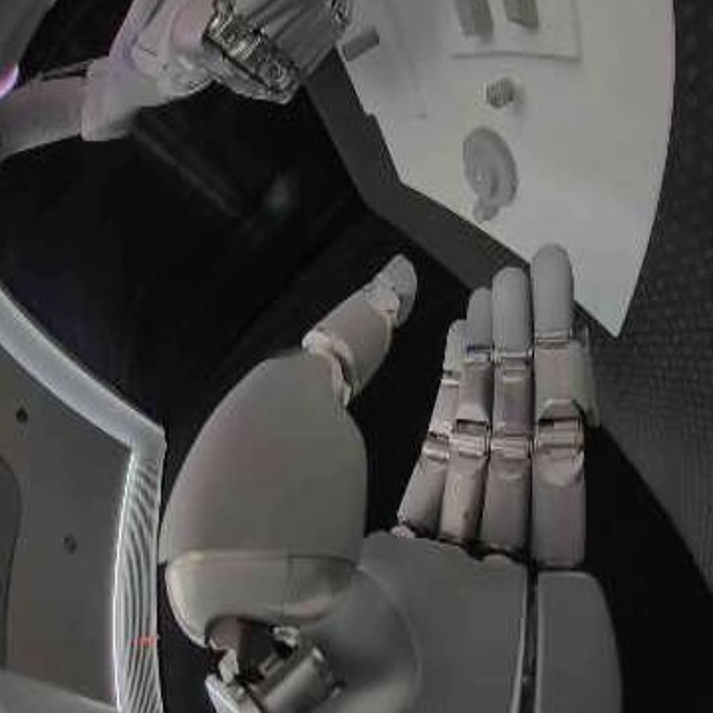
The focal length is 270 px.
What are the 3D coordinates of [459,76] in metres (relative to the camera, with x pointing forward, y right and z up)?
(0.173, 0.079, 0.187)

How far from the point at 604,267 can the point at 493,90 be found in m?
0.126

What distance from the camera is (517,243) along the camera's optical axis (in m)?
0.242

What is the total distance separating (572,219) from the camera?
0.505 feet

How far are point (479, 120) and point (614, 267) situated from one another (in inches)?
5.68

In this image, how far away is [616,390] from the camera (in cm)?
19.2

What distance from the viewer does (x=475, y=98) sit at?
0.175m

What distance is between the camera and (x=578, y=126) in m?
0.107

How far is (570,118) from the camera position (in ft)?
0.357

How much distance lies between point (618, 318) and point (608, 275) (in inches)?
1.28

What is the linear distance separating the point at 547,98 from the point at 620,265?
0.101 meters

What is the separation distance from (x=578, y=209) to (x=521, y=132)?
0.062 metres

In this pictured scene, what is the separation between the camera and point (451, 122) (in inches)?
8.83

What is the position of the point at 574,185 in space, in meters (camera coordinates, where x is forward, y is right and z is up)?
(0.135, 0.143, 0.096)

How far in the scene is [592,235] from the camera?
0.466 feet

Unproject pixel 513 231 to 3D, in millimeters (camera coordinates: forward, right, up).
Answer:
(238, 155, 104)

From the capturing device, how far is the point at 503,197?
20.3 centimetres

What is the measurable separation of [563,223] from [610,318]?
7.4 centimetres
